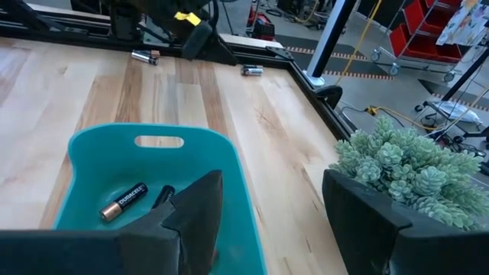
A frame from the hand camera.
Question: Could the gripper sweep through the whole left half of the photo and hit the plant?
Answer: No

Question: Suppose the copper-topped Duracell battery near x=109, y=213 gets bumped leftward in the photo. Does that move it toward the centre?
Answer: No

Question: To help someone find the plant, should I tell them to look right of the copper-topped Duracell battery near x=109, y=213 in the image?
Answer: Yes

